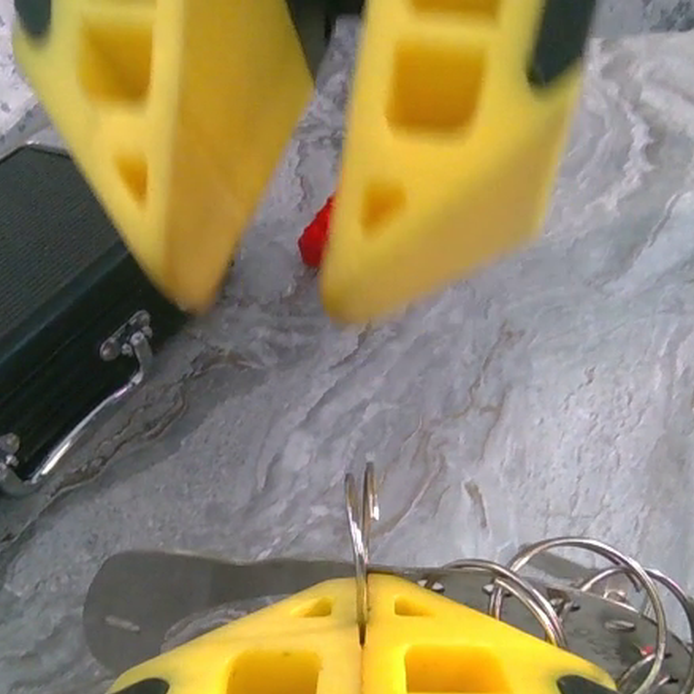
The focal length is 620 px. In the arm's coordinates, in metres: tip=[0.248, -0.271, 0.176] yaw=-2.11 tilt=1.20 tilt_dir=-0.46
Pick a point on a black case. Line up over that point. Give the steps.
Black case: pixel (2, 320)
Where the gripper would land: below the picture
Error right in the picture ~ -0.200 m
Error up in the picture ~ 0.196 m
Picture right, in the arm's axes = (cos(yaw), sin(yaw)) = (cos(-2.11), sin(-2.11)) = (-0.513, -0.858)
Picture up, in the arm's axes = (-sin(yaw), cos(yaw)) = (0.858, -0.513)
Move = error right * picture right + error up * picture up = -0.200 * (-0.513, -0.858) + 0.196 * (0.858, -0.513) = (0.271, 0.071) m
Goal = tip + move = (0.248, -0.271) + (0.271, 0.071) = (0.519, -0.200) m
Distance to move = sqrt(0.271**2 + 0.071**2) = 0.280 m
Lined up to begin with (within 0.02 m)? 0.280 >= 0.02, so no
